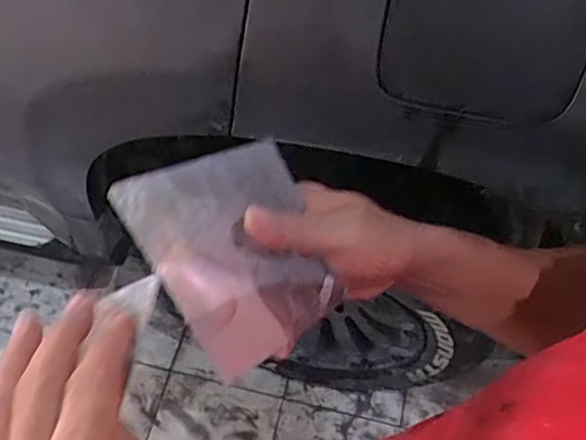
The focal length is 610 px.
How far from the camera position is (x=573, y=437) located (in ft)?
0.949

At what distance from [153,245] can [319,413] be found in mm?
1372

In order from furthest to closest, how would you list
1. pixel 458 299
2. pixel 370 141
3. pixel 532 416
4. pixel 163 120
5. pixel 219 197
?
pixel 163 120
pixel 370 141
pixel 458 299
pixel 219 197
pixel 532 416

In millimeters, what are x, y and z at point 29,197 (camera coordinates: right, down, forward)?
(-605, -52, 1389)

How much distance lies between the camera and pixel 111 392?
0.282 meters

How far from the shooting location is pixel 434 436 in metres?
0.432

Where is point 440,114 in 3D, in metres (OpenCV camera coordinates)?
(0.190, -0.135, 0.779)

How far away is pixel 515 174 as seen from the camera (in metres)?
0.843

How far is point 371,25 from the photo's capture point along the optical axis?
82.4cm

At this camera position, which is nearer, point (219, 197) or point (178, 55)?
point (219, 197)

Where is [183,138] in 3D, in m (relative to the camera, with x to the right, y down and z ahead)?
(-0.180, -0.134, 0.994)

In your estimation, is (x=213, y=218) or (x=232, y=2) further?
(x=232, y=2)

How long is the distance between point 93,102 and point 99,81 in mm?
55

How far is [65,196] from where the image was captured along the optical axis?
1.269 meters

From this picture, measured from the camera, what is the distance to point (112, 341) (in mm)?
299

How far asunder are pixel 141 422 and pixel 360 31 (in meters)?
1.182

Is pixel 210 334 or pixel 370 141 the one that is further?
pixel 370 141

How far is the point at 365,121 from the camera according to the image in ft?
2.646

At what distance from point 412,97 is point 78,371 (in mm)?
595

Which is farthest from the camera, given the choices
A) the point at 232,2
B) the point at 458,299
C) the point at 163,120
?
the point at 163,120

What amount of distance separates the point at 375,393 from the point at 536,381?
1.370 metres

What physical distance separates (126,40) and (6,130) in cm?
41.9
